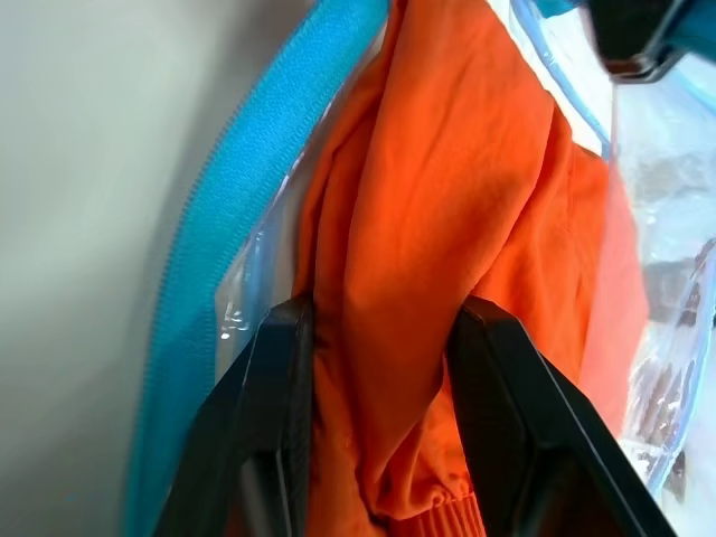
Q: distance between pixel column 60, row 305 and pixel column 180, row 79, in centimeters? 4.9cm
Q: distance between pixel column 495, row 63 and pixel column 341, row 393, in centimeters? 8.1cm
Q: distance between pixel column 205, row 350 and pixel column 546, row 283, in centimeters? 9.5cm
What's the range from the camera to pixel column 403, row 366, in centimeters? 8.6cm
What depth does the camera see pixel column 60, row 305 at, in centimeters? 7.3cm
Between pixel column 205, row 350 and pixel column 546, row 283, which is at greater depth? Pixel column 546, row 283
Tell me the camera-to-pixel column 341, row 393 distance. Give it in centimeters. 9.0cm
